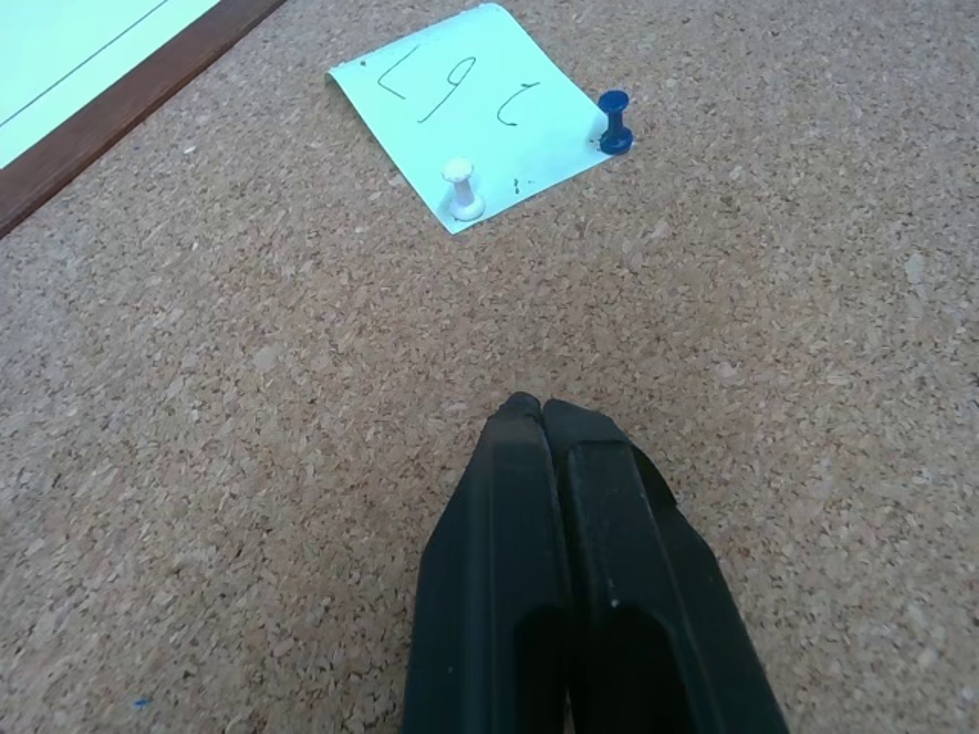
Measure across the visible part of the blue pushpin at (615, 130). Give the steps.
Actual size ≈ 1.4 cm
Opposite edges: (613, 90), (617, 154)
Apparent size = √((617 - 613)² + (154 - 90)²) = 64 px
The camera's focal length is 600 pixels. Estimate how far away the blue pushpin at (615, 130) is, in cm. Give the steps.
Distance = focal length × actual size / apparent size = 600 × 1.4 / 64 = 13.1 cm
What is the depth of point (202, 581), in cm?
9.6
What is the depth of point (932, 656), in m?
0.08
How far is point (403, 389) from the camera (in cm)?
11.2
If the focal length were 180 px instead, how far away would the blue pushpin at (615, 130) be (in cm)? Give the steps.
Distance = focal length × actual size / apparent size = 180 × 1.4 / 64 = 3.9 cm
